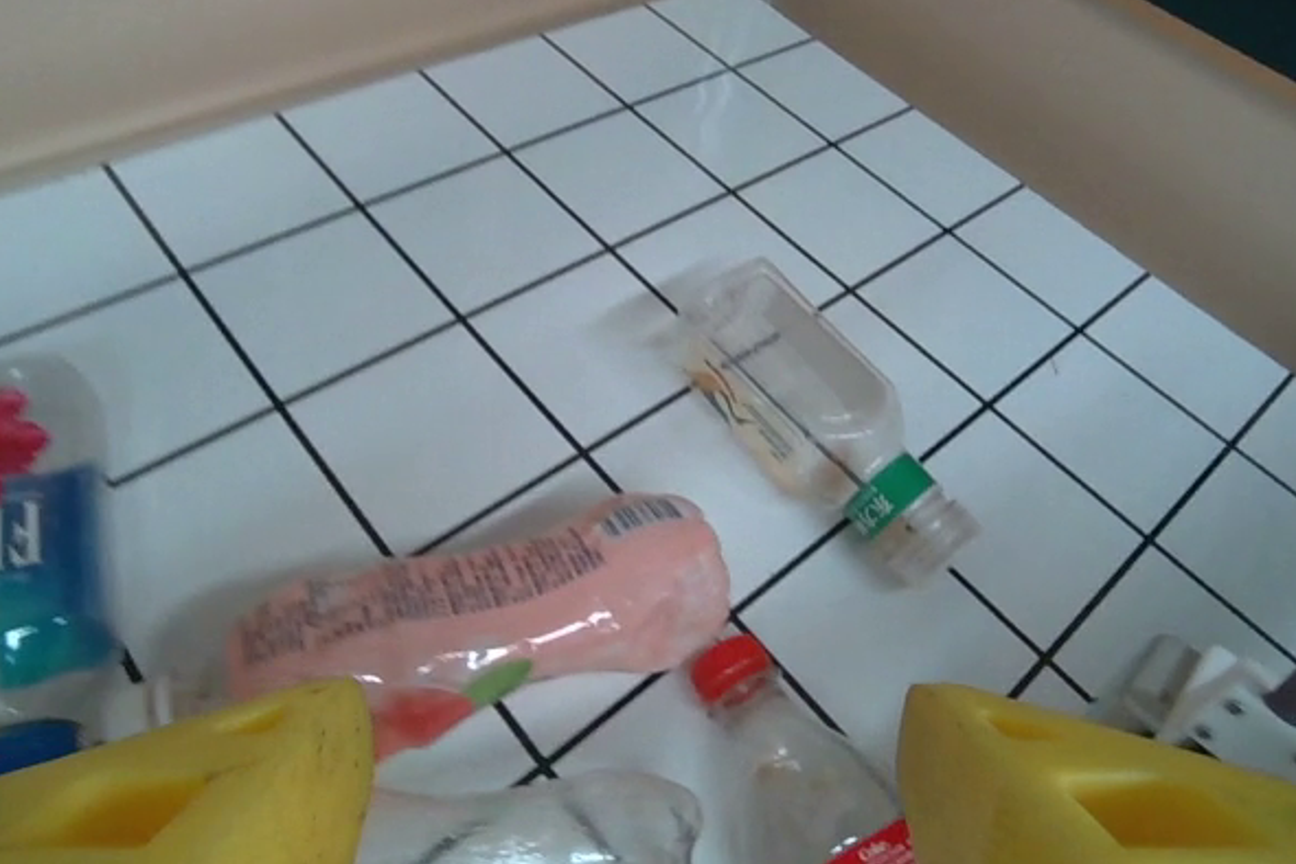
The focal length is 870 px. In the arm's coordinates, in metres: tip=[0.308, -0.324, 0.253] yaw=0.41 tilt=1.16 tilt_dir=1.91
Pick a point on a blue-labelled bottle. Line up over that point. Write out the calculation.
Blue-labelled bottle: pixel (12, 558)
Where the gripper would land: below the picture
Error right in the picture ≈ -0.173 m
Error up in the picture ≈ 0.106 m
Picture right, in the arm's axes = (cos(yaw), sin(yaw)) = (cos(0.41), sin(0.41)) = (0.917, 0.399)
Picture up, in the arm's axes = (-sin(yaw), cos(yaw)) = (-0.399, 0.917)
Move = error right × picture right + error up × picture up = -0.173 × (0.917, 0.399) + 0.106 × (-0.399, 0.917) = (-0.201, 0.028) m
Target = tip + move = (0.308, -0.324) + (-0.201, 0.028) = (0.107, -0.296) m
Length of the move = √((-0.201)² + 0.028²) = 0.203 m
Lined up already (within 0.02 m)? 0.203 ≥ 0.02, so no
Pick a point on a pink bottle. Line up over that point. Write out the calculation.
Pink bottle: pixel (472, 612)
Where the gripper would land: below the picture
Error right in the picture ≈ -0.023 m
Error up in the picture ≈ 0.095 m
Picture right, in the arm's axes = (cos(yaw), sin(yaw)) = (cos(0.41), sin(0.41)) = (0.917, 0.399)
Picture up, in the arm's axes = (-sin(yaw), cos(yaw)) = (-0.399, 0.917)
Move = error right × picture right + error up × picture up = -0.023 × (0.917, 0.399) + 0.095 × (-0.399, 0.917) = (-0.059, 0.078) m
Target = tip + move = (0.308, -0.324) + (-0.059, 0.078) = (0.249, -0.246) m
Length of the move = √((-0.059)² + 0.078²) = 0.098 m
Lined up already (within 0.02 m)? 0.098 ≥ 0.02, so no
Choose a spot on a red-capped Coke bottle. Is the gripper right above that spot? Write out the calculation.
Red-capped Coke bottle: pixel (823, 810)
Where the gripper would land: below the picture
Error right in the picture ≈ 0.115 m
Error up in the picture ≈ 0.058 m
Picture right, in the arm's axes = (cos(yaw), sin(yaw)) = (cos(0.41), sin(0.41)) = (0.917, 0.399)
Picture up, in the arm's axes = (-sin(yaw), cos(yaw)) = (-0.399, 0.917)
Move = error right × picture right + error up × picture up = 0.115 × (0.917, 0.399) + 0.058 × (-0.399, 0.917) = (0.082, 0.099) m
Target = tip + move = (0.308, -0.324) + (0.082, 0.099) = (0.390, -0.225) m
Length of the move = √(0.082² + 0.099²) = 0.129 m
Lined up (within 0.02 m)? 0.129 ≥ 0.02, so no
